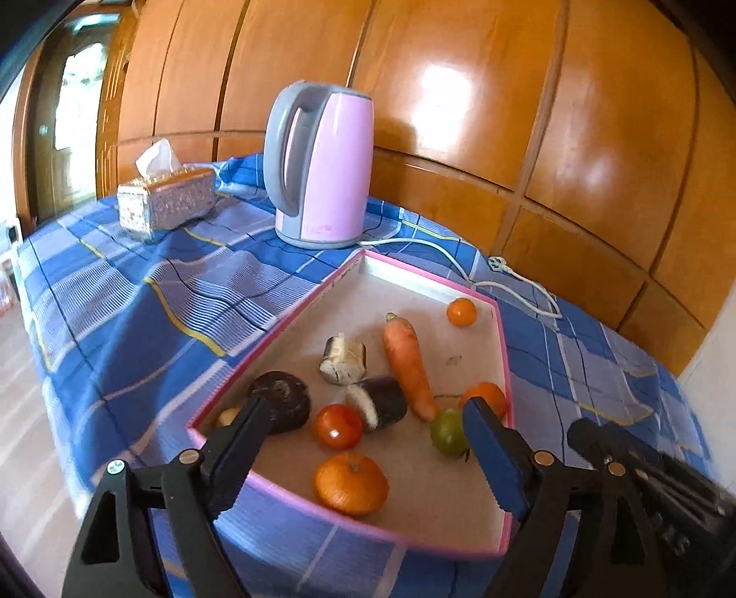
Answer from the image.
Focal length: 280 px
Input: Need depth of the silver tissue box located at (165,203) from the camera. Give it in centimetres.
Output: 33.5 centimetres from the camera.
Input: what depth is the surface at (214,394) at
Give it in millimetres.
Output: That's 141 millimetres.
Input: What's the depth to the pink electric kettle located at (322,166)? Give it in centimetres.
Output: 32.6 centimetres or so.
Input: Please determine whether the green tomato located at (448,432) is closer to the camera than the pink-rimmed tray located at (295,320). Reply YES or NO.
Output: YES
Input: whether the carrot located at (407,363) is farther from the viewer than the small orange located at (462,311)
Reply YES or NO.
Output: NO
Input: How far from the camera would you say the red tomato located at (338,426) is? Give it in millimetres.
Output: Around 156 millimetres.
